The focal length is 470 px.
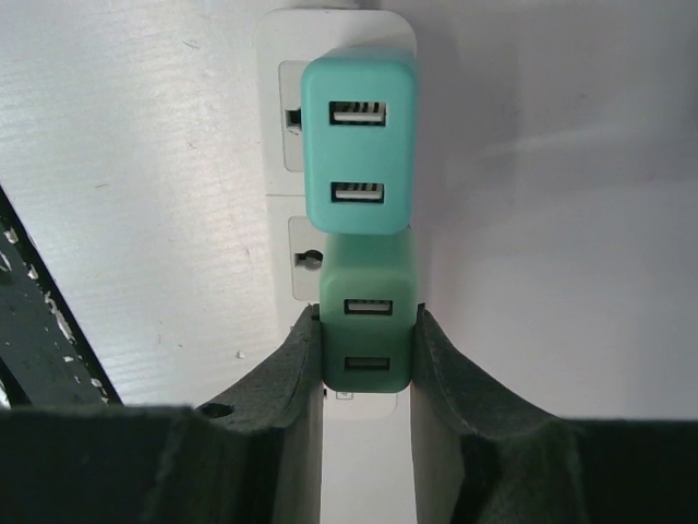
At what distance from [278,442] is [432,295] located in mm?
158

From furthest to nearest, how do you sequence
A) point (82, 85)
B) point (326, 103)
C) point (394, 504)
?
point (394, 504) → point (82, 85) → point (326, 103)

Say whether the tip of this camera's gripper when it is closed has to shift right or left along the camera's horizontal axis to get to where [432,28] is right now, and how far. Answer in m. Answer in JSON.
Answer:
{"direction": "right", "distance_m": 0.021}

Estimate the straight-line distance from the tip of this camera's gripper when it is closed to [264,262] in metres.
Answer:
0.074

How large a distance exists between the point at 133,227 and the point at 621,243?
0.676ft

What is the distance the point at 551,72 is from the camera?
164mm

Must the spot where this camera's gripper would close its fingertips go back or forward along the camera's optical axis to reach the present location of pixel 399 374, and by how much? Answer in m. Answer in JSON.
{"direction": "back", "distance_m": 0.018}

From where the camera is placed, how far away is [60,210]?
0.658 feet

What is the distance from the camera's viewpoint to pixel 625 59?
0.160 metres

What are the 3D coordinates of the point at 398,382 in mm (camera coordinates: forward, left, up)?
(132, -14, -34)

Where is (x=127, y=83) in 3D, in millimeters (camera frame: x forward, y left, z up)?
(175, 81, 65)

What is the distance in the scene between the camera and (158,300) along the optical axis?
0.218 metres

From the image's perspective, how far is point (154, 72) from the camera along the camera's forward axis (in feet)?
0.568

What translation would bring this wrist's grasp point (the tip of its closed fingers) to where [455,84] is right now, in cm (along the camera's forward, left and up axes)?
(1.9, -3.1, 8.1)

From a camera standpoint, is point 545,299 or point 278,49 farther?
point 545,299

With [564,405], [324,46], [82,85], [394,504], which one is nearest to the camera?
[324,46]

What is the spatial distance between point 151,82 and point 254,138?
4.1 cm

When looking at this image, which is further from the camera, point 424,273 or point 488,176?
point 424,273

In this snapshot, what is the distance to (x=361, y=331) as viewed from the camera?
126mm

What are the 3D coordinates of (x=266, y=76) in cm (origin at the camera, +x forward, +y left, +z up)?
(16.1, 2.8, 6.3)

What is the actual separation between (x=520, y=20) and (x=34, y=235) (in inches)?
8.32

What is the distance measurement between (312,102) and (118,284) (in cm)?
14.6

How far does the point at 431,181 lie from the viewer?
185mm

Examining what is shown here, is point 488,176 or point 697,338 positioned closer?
point 488,176

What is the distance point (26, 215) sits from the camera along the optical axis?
20.3 cm

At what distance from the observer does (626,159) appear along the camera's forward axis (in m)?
0.176

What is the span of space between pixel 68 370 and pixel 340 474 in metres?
0.152
